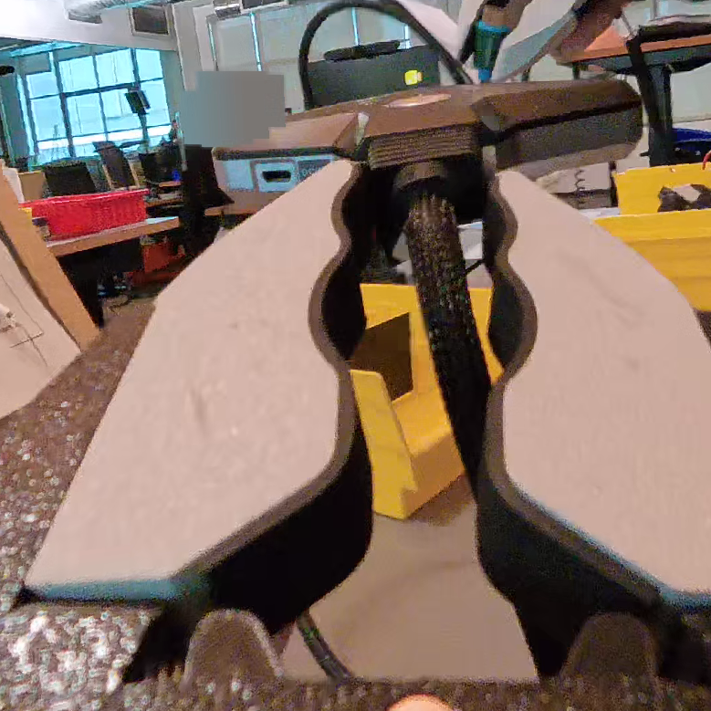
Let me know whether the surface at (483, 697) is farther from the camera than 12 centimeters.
nope

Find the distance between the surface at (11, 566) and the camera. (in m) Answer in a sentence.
The surface at (11, 566) appears at a camera distance of 0.071 meters.

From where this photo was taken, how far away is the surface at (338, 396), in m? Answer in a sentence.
The surface at (338, 396) has a depth from the camera of 0.083 meters.

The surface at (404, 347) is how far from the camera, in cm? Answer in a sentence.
Looking through the camera, the surface at (404, 347) is about 66.2 centimeters away.

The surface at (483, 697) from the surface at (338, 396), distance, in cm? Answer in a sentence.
A string stretched from the surface at (483, 697) to the surface at (338, 396) would measure 3.5 centimeters.

